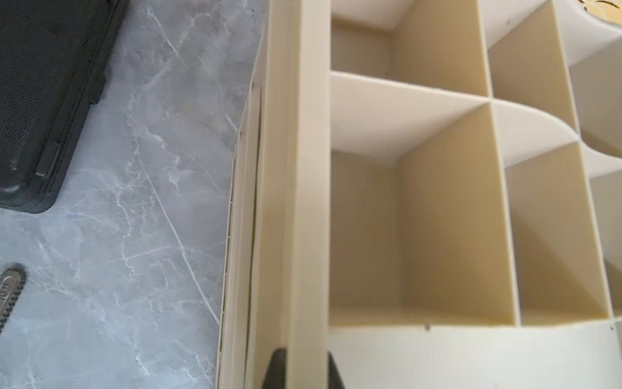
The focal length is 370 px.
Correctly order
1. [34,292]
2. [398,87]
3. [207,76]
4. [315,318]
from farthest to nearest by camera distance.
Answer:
[207,76], [34,292], [398,87], [315,318]

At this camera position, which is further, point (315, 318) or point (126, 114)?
point (126, 114)

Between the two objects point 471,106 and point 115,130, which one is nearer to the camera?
point 471,106

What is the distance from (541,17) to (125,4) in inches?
14.29

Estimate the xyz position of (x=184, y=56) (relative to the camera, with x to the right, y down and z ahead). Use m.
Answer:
(-0.135, -0.138, 0.381)

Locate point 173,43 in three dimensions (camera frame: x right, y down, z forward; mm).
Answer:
(-147, -151, 381)

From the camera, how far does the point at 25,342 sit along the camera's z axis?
0.966 feet

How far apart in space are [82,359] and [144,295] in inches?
2.43

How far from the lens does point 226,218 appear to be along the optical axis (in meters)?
0.357

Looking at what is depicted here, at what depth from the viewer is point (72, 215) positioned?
1.054 feet

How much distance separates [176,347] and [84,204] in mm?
143

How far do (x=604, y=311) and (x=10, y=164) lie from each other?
34.7cm

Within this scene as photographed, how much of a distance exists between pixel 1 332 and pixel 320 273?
33.6cm

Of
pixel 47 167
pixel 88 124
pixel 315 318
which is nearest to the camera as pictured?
pixel 315 318

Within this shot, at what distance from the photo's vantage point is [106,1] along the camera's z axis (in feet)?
1.041

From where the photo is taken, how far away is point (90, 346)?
1.003 ft

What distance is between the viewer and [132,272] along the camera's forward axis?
0.325 metres

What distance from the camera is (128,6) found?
1.234ft

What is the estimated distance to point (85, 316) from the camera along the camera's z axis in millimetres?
309

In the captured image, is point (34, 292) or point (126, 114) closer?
point (34, 292)

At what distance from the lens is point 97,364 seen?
30.5 cm

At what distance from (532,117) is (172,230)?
0.301 metres

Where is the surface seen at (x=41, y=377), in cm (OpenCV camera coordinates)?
(-21.1, 13.2, 29.3)
